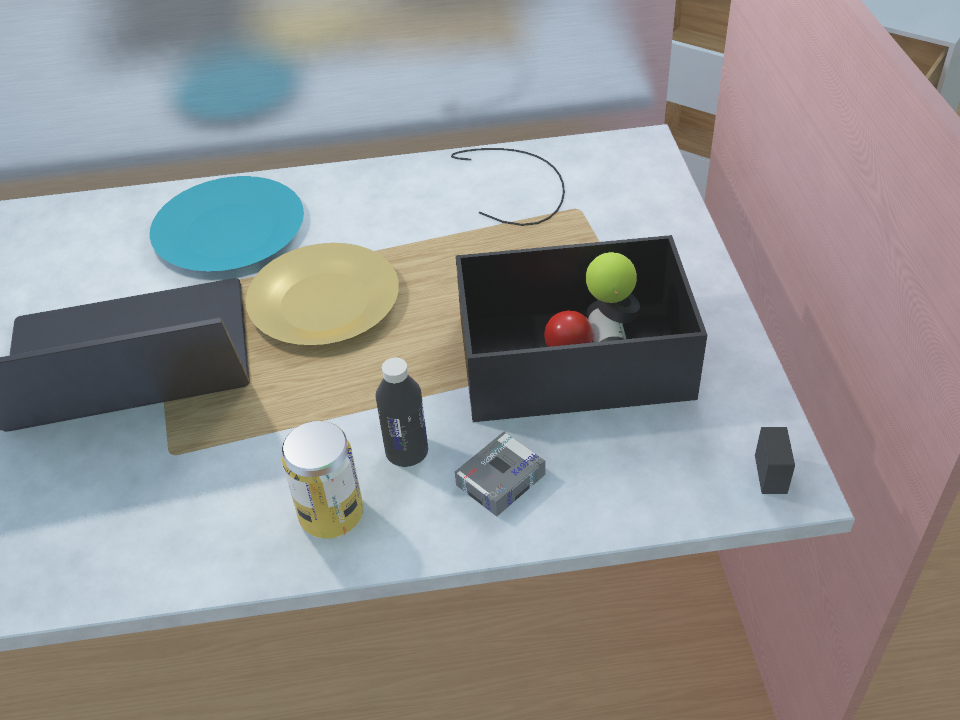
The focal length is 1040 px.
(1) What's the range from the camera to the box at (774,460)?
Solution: 1.23 m
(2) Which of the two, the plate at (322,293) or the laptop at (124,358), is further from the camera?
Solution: the plate
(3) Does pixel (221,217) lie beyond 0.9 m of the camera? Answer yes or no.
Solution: yes
